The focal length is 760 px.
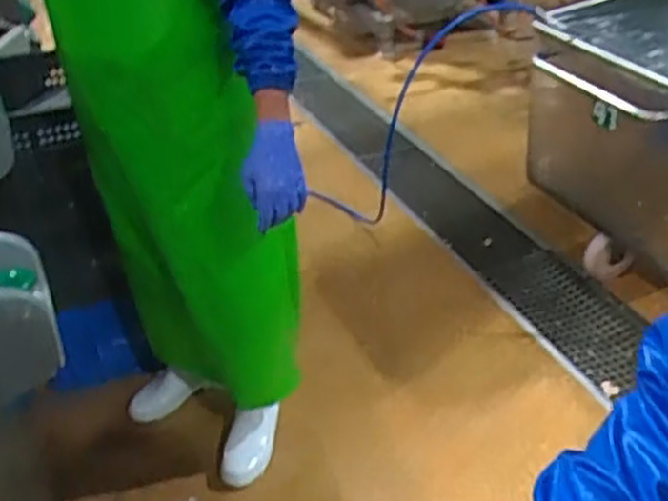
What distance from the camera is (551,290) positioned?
2078 mm

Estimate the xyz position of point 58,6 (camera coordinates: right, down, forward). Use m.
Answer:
(-0.432, -0.384, 1.193)

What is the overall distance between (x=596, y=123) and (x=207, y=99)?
3.402 feet

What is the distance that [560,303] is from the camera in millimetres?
2036

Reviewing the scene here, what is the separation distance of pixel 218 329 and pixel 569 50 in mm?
1071

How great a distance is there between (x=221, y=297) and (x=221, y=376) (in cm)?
21.1

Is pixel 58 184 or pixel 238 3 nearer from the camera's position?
pixel 238 3

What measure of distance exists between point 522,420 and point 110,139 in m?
1.080

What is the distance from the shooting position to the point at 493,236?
2.284m

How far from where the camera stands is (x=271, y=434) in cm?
164.2

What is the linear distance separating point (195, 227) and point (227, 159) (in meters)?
0.140

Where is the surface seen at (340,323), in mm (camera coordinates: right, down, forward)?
(18, 198, 2063)

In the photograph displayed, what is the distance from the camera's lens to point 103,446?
166.2 centimetres

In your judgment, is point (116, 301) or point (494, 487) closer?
point (494, 487)

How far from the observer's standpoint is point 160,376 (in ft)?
6.040

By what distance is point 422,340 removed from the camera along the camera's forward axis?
201.6 centimetres

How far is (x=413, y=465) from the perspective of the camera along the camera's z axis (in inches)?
64.78

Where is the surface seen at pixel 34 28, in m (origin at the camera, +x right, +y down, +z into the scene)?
(-0.826, -0.614, 2.098)

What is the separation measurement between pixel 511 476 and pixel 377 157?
1452mm

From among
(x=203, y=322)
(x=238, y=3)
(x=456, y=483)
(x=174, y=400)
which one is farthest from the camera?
(x=174, y=400)

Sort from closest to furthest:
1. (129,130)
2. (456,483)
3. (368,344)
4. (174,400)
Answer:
(129,130) → (456,483) → (174,400) → (368,344)

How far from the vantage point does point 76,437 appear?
64.93 inches

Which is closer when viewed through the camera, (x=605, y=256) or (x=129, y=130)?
(x=129, y=130)
